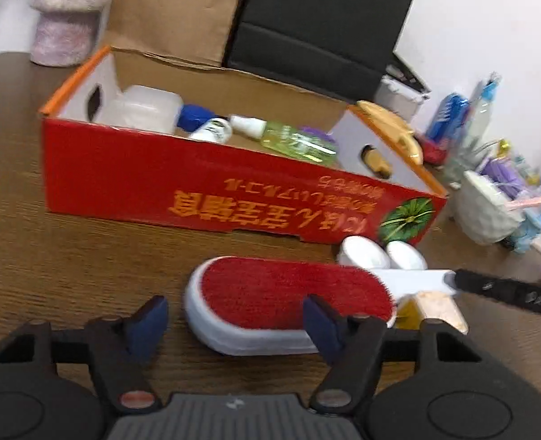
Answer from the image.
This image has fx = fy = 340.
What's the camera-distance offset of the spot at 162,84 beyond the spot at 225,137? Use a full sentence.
From the camera, the spot at 162,84 is more distant than the spot at 225,137 by 5.0 centimetres.
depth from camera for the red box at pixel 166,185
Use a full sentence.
The red box at pixel 166,185 has a depth from the camera of 20.0 centimetres.
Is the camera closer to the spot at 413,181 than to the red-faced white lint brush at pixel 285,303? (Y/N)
N.
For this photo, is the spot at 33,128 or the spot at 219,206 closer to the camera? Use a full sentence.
Of the spot at 33,128 and the spot at 219,206, the shallower in depth is the spot at 219,206.
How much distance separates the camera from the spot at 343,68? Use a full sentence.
Measured from the camera, the spot at 343,68 is 49.7 centimetres away.
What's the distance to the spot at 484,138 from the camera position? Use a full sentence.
From the lens, the spot at 484,138 is about 75.4 centimetres away.
